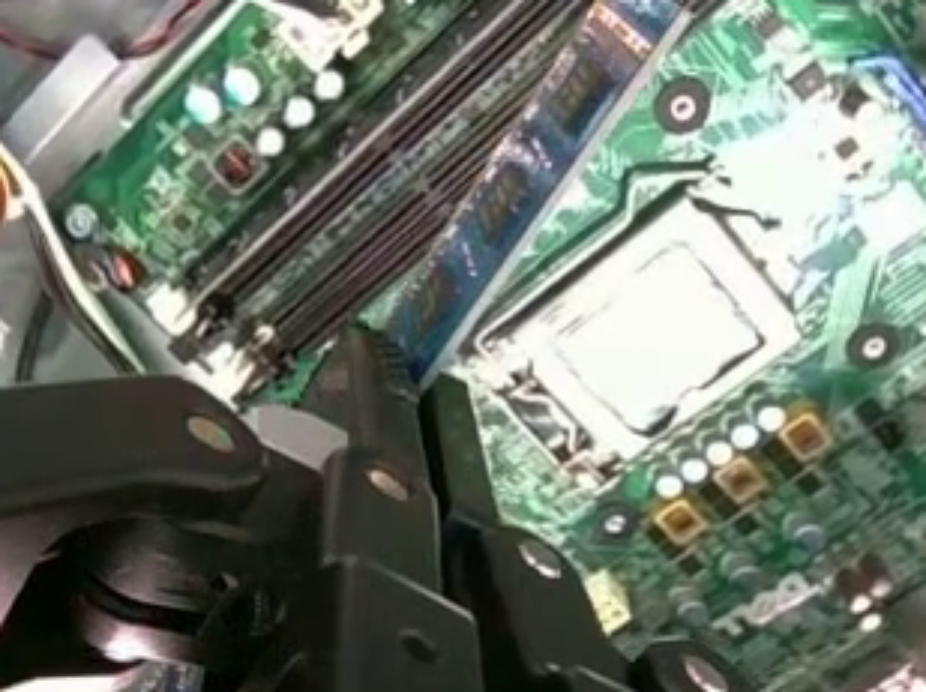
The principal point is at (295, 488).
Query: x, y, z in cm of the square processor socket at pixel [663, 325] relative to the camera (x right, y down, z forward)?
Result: (8.6, -3.8, 27.7)
